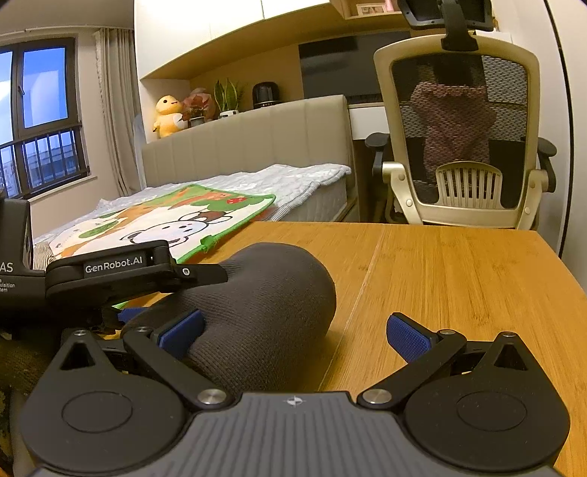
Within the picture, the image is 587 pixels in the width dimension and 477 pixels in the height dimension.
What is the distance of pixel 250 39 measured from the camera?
1.415 m

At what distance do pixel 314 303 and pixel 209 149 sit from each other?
156.6 cm

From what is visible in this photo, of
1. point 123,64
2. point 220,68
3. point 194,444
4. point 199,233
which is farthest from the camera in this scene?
point 123,64

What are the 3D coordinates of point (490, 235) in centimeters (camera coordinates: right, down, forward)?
(28.1, -0.7, 33.0)

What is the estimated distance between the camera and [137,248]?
5.08 inches

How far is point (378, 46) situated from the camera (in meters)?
1.316

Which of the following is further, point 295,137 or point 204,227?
point 295,137

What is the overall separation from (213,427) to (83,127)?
3109mm

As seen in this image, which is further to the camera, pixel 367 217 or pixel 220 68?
pixel 220 68

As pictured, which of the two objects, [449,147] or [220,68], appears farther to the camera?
[220,68]

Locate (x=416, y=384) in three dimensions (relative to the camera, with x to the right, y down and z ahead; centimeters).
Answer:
(3.0, 3.6, 5.7)

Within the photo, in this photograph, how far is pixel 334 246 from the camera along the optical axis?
378 mm

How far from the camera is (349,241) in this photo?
389mm

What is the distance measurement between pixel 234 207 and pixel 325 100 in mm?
804

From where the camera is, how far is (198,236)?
461 mm

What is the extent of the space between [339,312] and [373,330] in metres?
0.039

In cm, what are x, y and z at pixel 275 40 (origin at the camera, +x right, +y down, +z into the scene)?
(-11.8, -127.6, 147.0)

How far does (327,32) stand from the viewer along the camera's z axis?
4.588 feet

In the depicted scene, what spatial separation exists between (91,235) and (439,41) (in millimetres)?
1112

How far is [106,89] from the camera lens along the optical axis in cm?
211.8

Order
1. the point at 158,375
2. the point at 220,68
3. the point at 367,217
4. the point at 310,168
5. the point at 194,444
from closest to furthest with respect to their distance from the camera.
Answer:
the point at 194,444 → the point at 158,375 → the point at 310,168 → the point at 367,217 → the point at 220,68

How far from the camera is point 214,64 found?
1.784 m

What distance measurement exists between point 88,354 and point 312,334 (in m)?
0.126
